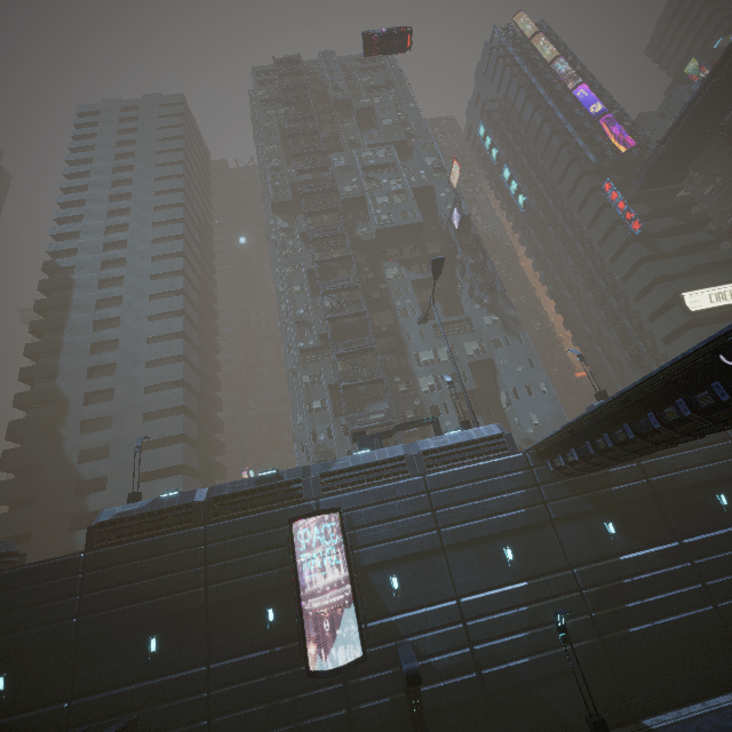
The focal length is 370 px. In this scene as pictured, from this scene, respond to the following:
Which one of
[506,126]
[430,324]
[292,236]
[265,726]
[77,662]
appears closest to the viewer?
[265,726]

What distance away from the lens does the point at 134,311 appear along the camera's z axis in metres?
42.1

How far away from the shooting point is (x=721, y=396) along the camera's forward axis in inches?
404

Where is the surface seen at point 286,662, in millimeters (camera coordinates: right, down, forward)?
(-3624, 13533, 16688)

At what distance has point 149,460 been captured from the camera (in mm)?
34719

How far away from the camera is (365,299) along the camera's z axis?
40969 millimetres

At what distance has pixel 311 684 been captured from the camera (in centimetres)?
1636

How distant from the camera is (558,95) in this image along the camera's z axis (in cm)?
5638

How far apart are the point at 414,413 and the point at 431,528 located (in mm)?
18229

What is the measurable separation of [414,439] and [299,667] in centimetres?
2158

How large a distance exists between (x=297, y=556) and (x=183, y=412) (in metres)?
26.1

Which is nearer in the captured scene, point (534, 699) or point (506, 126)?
point (534, 699)

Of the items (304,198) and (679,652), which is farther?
(304,198)

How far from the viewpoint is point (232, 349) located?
7381 centimetres

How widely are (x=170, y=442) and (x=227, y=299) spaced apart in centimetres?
4968

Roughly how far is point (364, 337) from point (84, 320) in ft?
105

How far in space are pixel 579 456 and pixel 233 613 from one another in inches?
715

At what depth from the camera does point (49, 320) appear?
41.6 meters

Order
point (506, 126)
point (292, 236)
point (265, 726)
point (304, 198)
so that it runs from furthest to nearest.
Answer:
point (506, 126)
point (304, 198)
point (292, 236)
point (265, 726)

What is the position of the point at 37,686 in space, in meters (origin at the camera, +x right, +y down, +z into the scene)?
(-14.82, 14.46, 16.50)

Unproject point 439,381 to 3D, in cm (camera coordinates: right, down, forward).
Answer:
(775, 162, 3847)

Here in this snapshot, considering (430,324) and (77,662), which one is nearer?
(77,662)

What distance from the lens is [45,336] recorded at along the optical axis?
41.2 metres
